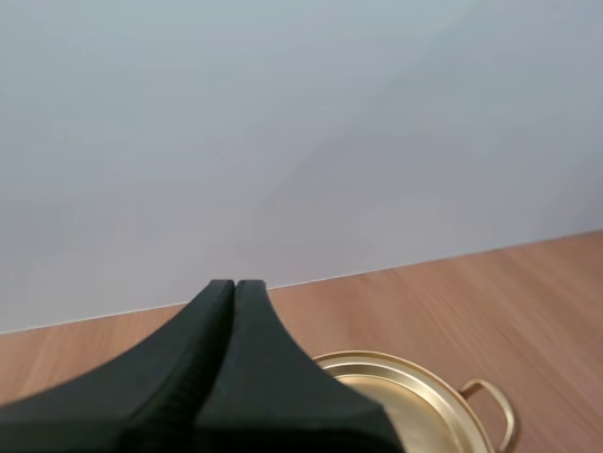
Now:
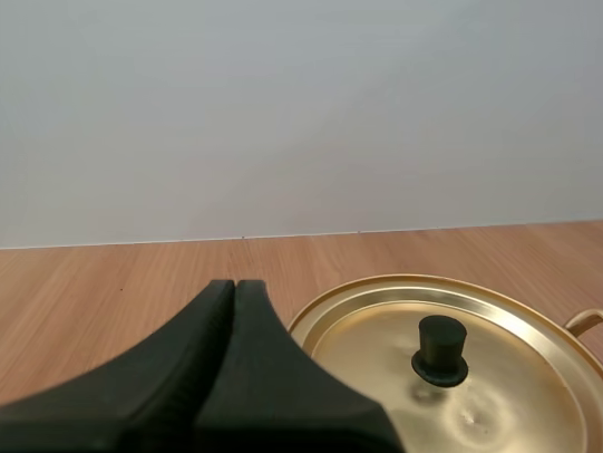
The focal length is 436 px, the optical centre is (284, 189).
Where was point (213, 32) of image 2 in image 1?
[163, 134]
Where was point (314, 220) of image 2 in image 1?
[269, 277]
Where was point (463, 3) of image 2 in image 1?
[379, 91]
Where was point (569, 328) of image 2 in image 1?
[462, 392]
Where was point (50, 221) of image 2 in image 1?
[27, 306]
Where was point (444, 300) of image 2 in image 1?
[373, 372]
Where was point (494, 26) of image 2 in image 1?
[407, 106]
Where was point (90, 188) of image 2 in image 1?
[62, 273]
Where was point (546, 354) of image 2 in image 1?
[446, 416]
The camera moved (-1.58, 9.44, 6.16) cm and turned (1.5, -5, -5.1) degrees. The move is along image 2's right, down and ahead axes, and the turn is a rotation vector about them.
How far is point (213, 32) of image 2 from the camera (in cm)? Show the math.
Same point in image 1: (163, 134)
Lens distortion: small
Without the rotation = (163, 134) rotated by (-1.5, 5, 5.1) degrees = (208, 138)
Parallax in y = 138 − 32 = 106 px
Pixels from centre = 138 − 189 = -51 px
Depth = (focal length × move down − pixels from centre × move ahead) / parallax = (436 × 9.44 − (-51) × 6.16) / 106 = (4115.84 − (-314.16)) / 106 = 4430 / 106 = 41.8 cm
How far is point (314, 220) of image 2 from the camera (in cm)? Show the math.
Same point in image 1: (269, 277)
Lens distortion: small
Without the rotation = (269, 277) rotated by (-1.5, 5, 5.1) degrees = (299, 289)
Parallax in y = 289 − 220 = 69 px
Pixels from centre = 289 − 189 = 100 px
Depth = (focal length × move down − pixels from centre × move ahead) / parallax = (436 × 9.44 − 100 × 6.16) / 69 = (4115.84 − 616) / 69 = 3499.84 / 69 = 50.7 cm
